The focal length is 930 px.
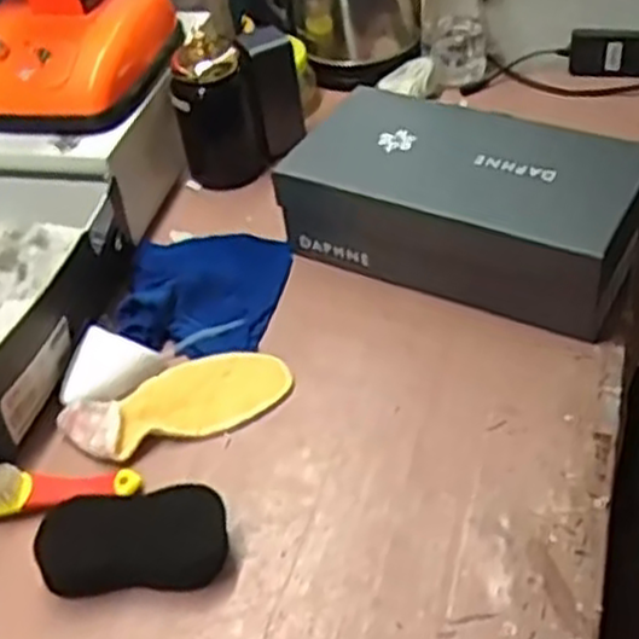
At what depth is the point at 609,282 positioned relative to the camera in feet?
2.420

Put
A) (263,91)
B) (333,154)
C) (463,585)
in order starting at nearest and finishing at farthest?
1. (463,585)
2. (333,154)
3. (263,91)

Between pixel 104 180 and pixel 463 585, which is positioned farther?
pixel 104 180

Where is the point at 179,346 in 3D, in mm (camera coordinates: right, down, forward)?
(-119, 22, 792)

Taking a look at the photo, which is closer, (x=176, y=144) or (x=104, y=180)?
(x=104, y=180)

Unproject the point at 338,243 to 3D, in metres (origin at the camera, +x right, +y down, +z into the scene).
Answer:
(0.017, -0.068, 0.829)

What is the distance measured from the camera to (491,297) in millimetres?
764

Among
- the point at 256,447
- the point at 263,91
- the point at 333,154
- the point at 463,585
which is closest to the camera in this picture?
the point at 463,585

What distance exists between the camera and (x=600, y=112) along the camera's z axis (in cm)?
103.7

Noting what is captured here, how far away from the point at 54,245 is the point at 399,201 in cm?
31.0

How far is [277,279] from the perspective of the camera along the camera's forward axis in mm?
831

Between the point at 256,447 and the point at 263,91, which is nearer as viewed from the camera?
the point at 256,447

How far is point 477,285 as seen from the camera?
0.754m

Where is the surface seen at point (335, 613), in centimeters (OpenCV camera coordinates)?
(1.0, 19.0, 61.3)

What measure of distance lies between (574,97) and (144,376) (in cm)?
59.8

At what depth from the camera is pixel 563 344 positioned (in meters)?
0.755

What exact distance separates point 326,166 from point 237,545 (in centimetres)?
32.7

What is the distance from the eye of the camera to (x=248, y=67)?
0.902 metres

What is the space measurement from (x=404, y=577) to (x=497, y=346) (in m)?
0.223

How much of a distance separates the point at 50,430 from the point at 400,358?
0.931 ft

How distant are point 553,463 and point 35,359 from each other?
0.399 meters

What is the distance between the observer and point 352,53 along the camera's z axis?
108.0cm

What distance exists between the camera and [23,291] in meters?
0.822
